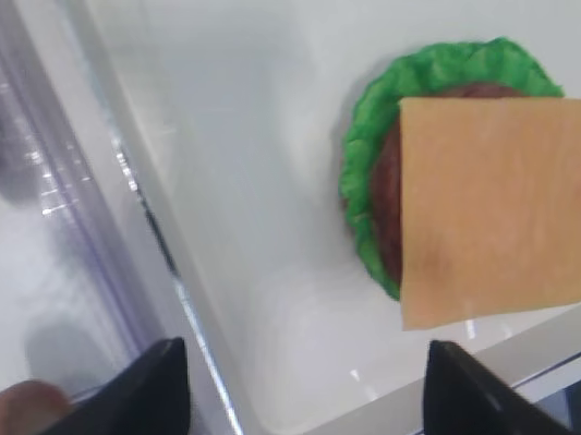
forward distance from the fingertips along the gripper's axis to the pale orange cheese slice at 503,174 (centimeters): 9.2
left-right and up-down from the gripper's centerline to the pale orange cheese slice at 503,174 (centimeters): right: 7.4 and up: 1.9
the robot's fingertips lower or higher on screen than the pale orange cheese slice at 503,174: lower
